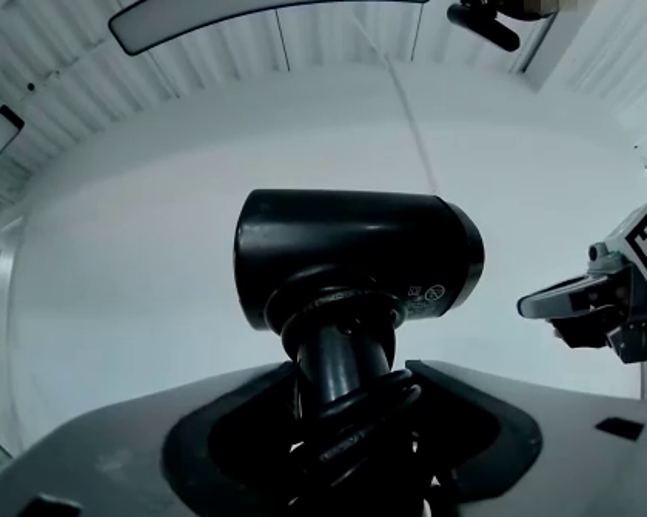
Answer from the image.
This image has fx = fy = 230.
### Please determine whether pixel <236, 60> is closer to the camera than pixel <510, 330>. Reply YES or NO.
NO

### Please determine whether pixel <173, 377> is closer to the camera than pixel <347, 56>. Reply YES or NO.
YES

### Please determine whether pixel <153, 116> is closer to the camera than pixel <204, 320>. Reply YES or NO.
NO

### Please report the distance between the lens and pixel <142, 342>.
Approx. 85.4 cm

